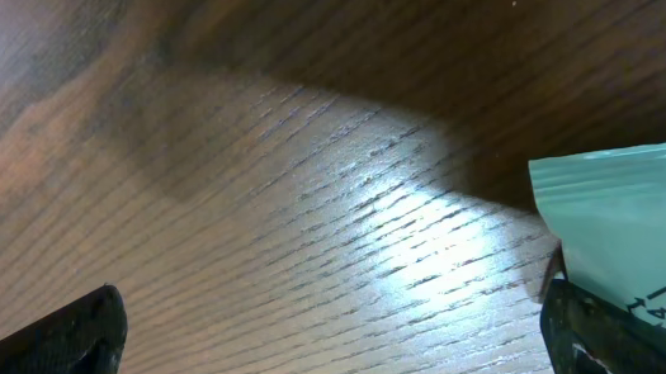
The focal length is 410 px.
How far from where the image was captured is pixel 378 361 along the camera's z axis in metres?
0.124

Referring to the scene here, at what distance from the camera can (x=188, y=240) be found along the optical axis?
4.76 inches

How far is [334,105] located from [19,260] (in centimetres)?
13.4

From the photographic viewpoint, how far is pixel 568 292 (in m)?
0.088

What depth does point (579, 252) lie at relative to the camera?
0.275ft

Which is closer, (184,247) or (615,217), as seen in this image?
(615,217)

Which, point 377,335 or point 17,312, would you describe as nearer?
point 377,335

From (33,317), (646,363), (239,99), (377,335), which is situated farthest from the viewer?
(33,317)

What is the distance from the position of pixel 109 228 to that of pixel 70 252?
24mm

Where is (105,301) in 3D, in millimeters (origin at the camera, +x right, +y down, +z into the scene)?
(-49, 25, 88)

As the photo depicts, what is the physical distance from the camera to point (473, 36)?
0.257 feet

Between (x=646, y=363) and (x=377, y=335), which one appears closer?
(x=646, y=363)

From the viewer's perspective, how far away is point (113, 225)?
0.414 ft

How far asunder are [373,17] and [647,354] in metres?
0.075

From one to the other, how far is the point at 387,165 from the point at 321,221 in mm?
24

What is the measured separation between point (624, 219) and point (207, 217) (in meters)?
0.097

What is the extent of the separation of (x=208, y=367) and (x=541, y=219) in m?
0.120

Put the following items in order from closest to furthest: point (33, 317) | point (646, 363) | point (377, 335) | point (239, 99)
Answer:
1. point (646, 363)
2. point (239, 99)
3. point (377, 335)
4. point (33, 317)

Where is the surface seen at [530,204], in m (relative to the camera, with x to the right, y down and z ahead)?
(0.043, 0.004, 0.091)

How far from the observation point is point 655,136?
7.8 centimetres

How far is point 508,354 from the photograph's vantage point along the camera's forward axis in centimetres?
11.1

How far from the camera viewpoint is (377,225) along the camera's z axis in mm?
103

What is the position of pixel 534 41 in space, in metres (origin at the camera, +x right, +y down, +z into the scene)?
(0.038, -0.027, 0.076)
